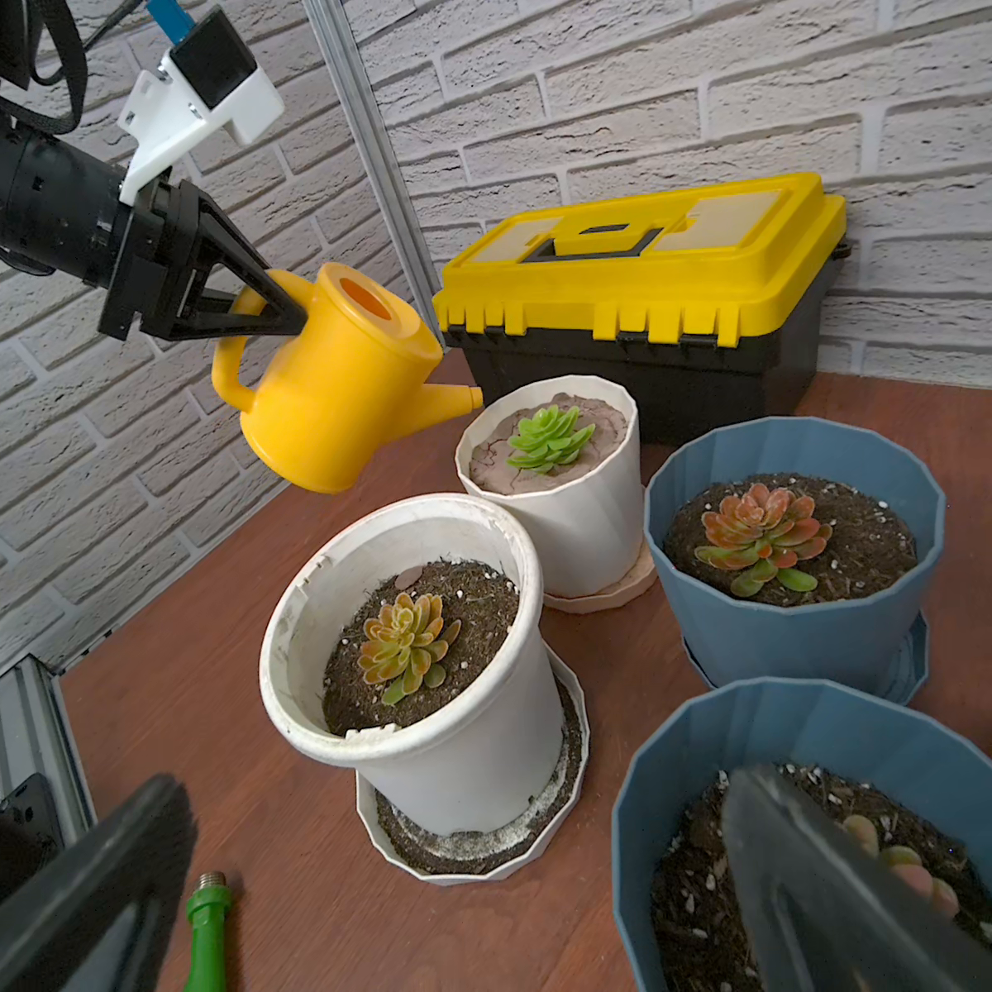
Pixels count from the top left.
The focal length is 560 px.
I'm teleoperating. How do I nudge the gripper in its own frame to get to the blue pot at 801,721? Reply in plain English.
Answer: Measured from the fingertips in the gripper's frame, the blue pot at 801,721 lies 141 mm to the right, 98 mm down and 106 mm forward.
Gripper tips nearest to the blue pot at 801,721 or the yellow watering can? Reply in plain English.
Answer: Relative to the fingertips, the closer of the blue pot at 801,721 and the yellow watering can is the blue pot.
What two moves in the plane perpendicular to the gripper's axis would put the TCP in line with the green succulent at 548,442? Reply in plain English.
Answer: Aligning the claw with the green succulent at 548,442 in gripper coordinates takes 59 mm to the right and 66 mm down.
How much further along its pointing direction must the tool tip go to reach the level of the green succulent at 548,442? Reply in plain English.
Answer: The along-axis distance from the fingertips to the green succulent at 548,442 works out to 314 mm.
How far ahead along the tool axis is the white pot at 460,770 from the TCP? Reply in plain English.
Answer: Projected onto the approach axis, the distance from the fingertips to the white pot at 460,770 comes to 134 mm.
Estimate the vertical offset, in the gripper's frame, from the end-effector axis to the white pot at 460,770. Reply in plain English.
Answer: The up/down offset of the white pot at 460,770 from the tool axis, in the gripper's frame, is 162 mm down.
